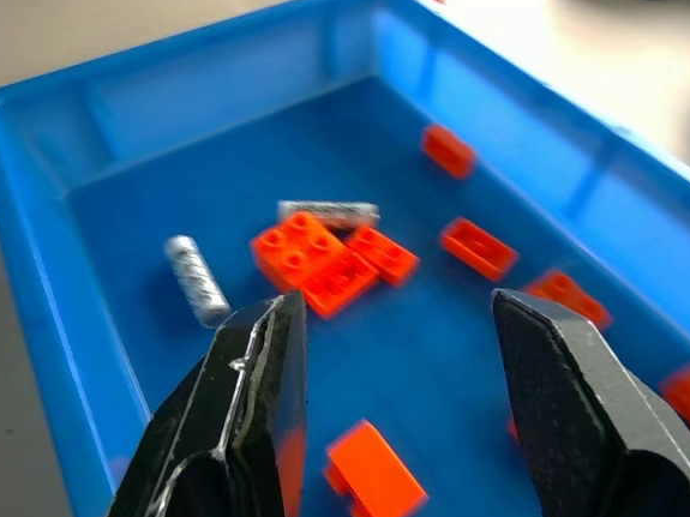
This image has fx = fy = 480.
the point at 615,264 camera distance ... 0.218 meters
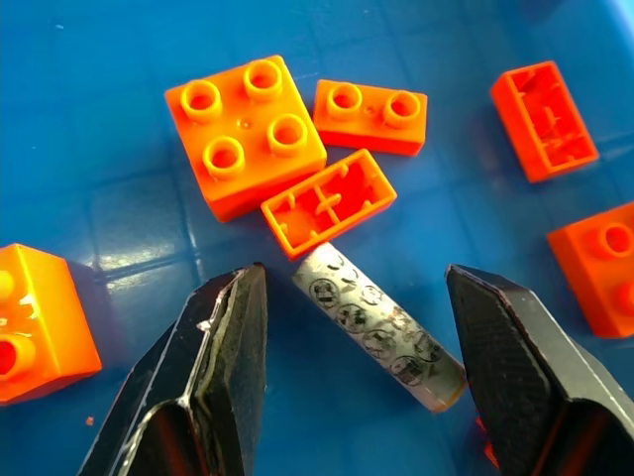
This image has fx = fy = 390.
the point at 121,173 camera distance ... 0.108 meters
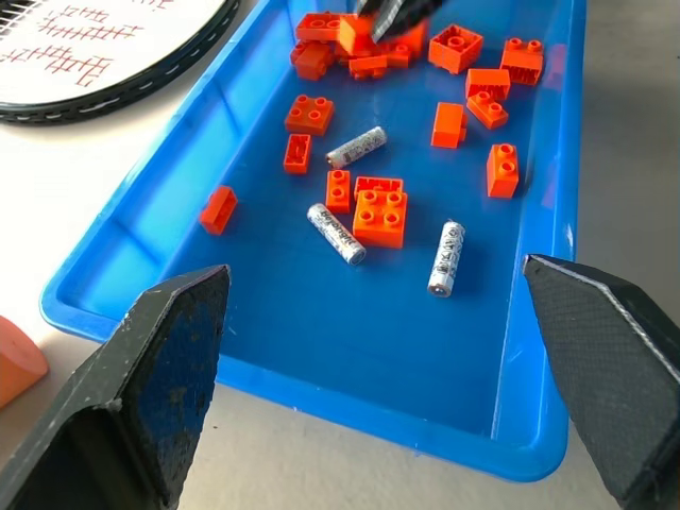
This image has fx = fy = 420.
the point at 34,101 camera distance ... 0.373 meters
